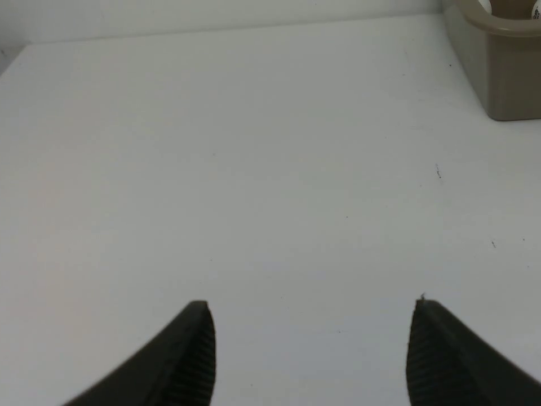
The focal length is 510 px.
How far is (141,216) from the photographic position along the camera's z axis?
13.53 inches

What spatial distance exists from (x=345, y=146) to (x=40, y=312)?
0.756ft

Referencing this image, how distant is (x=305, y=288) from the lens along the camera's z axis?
29.0 cm

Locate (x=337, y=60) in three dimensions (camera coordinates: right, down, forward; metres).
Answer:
(0.064, -0.137, 0.487)

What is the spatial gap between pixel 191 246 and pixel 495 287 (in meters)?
0.18

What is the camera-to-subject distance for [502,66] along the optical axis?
1.138 feet

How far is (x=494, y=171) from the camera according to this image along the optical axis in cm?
34.4

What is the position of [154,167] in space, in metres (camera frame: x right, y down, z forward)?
(-0.087, -0.027, 0.388)

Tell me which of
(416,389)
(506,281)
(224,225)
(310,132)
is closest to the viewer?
(416,389)

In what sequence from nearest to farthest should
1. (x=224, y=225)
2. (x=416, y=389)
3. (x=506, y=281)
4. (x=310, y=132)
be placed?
(x=416, y=389) < (x=506, y=281) < (x=224, y=225) < (x=310, y=132)

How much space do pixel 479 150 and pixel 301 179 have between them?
13.1 centimetres

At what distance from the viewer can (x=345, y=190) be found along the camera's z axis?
0.35 meters

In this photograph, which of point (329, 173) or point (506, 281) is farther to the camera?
point (329, 173)

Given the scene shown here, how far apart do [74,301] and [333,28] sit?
1.263ft

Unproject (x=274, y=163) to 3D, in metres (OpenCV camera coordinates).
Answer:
(0.003, -0.030, 0.379)

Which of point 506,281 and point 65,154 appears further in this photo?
point 65,154

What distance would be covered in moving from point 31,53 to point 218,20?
0.658 feet

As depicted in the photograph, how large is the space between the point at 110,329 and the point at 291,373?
0.333 ft

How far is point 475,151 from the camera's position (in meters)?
0.36

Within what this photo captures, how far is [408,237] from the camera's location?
0.31 metres

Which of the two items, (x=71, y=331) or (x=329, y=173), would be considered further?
(x=329, y=173)

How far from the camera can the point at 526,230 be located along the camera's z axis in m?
0.30

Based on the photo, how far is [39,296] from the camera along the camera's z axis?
305 mm
